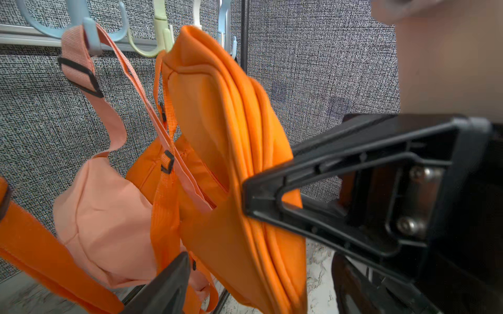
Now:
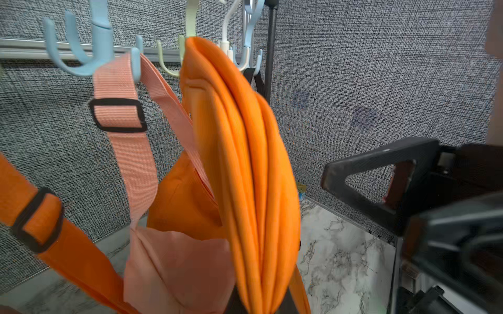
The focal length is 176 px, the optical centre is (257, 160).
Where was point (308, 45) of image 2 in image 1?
[284, 37]
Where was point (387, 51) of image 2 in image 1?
[356, 43]
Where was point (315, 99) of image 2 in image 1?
[293, 91]
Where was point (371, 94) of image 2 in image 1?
[344, 84]
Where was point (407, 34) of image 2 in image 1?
[373, 27]
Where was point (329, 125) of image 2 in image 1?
[307, 116]
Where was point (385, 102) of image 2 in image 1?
[357, 91]
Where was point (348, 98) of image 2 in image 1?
[324, 89]
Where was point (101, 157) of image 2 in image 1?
[69, 154]
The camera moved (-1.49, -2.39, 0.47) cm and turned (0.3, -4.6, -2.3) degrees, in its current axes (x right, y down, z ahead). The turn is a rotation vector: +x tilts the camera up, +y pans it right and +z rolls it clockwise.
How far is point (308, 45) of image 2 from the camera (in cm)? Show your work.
In image 1: (284, 37)
Lens distortion: small, but non-square pixels can throw off triangulation
Depth by eye ≈ 58.4 cm
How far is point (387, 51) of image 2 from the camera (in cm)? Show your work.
In image 1: (356, 43)
Lens distortion: small, but non-square pixels can throw off triangulation
Depth by eye ≈ 47.4 cm
